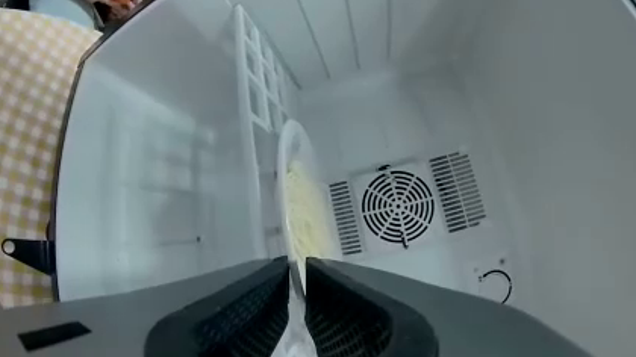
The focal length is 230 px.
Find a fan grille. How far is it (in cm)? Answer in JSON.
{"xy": [399, 206], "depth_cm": 24.3}
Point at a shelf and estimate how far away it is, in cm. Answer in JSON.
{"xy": [255, 94], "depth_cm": 15.1}
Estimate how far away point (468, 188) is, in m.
0.226
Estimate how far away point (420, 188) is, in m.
0.241
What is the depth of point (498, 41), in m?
0.164
